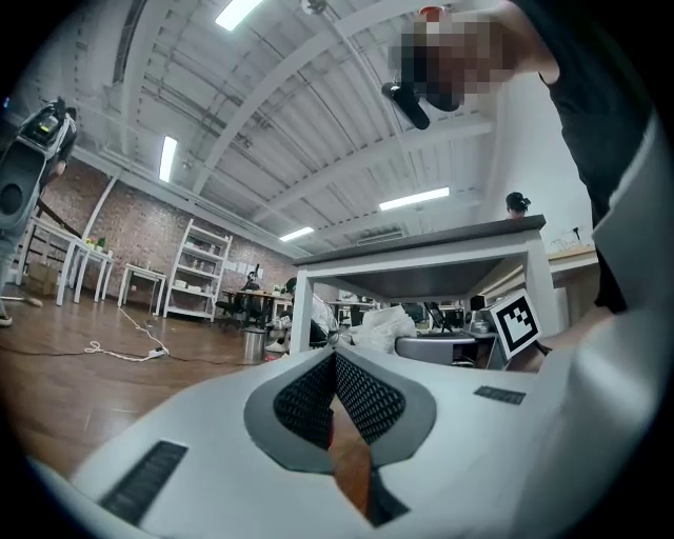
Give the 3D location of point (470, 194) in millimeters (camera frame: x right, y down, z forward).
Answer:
(2825, -1497, 2528)

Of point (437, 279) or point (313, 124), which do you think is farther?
point (313, 124)

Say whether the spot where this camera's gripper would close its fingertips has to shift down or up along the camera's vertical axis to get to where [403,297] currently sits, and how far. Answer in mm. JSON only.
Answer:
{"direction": "down", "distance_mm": 230}

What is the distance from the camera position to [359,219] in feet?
13.07

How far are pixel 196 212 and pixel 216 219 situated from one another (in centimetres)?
52.6

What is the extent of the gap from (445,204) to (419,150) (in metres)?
1.44

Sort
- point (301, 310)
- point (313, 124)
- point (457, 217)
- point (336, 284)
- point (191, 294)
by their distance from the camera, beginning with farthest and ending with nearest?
point (457, 217) → point (191, 294) → point (313, 124) → point (336, 284) → point (301, 310)

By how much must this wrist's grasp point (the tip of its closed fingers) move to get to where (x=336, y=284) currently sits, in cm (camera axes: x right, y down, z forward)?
(0.6, 4.4, 72.0)

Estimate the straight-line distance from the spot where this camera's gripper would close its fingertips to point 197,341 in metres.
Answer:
2.19

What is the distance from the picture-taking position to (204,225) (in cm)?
320.8

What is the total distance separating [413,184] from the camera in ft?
8.59

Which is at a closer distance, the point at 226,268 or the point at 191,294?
the point at 191,294

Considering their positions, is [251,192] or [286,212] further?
[286,212]

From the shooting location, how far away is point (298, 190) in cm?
283.2

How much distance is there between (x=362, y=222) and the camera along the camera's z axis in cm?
391.8

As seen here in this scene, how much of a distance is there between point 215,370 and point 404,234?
16.192 ft

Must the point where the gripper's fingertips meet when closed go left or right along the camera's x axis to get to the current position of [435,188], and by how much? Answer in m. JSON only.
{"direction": "right", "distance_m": 1.562}

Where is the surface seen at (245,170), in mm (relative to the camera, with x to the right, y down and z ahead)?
(-1693, -1862, 2566)

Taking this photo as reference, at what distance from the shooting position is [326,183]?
258.0cm

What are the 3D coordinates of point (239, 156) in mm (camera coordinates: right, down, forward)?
(-1671, -1959, 2248)

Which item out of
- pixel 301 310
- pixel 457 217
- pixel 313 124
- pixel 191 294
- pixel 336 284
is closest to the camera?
pixel 301 310

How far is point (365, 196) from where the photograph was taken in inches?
126.17

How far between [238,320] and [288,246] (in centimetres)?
298.3

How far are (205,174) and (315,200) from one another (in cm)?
229.7

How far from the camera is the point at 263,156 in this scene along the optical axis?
2.30 metres

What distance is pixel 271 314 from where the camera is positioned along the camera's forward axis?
8.964 ft

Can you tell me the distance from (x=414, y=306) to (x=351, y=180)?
3.99m
